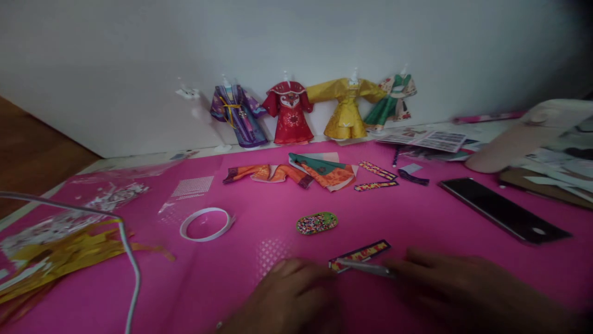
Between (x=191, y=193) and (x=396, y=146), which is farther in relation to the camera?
(x=396, y=146)

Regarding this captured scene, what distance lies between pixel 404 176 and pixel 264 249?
0.373 metres

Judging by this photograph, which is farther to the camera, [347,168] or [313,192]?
[347,168]

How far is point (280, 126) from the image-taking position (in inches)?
18.57

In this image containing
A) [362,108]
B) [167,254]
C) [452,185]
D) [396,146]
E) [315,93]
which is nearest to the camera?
[167,254]

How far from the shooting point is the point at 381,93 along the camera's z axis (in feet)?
1.449

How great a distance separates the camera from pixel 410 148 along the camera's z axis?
459 millimetres

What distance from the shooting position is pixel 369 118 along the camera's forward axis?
53.9 cm

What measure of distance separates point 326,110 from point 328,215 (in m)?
0.451

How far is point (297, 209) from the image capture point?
0.968 ft

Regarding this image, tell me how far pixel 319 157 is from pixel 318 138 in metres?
0.163

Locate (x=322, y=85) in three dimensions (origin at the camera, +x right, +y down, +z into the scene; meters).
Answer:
(0.058, -0.313, 0.410)

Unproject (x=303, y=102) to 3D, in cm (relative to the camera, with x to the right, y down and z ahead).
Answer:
(0.5, -26.8, 44.2)

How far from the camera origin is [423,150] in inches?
16.08

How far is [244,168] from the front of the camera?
406mm

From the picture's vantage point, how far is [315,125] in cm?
54.1

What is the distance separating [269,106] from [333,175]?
0.315 meters

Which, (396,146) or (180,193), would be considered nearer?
(180,193)

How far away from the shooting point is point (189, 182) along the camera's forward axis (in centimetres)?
37.5

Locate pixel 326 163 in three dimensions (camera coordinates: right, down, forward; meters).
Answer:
(0.068, -0.019, 0.395)

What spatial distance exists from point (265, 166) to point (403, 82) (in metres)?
0.518

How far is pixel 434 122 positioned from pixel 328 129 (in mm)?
496

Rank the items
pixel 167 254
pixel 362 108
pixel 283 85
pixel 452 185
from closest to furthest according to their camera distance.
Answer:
pixel 167 254
pixel 452 185
pixel 283 85
pixel 362 108
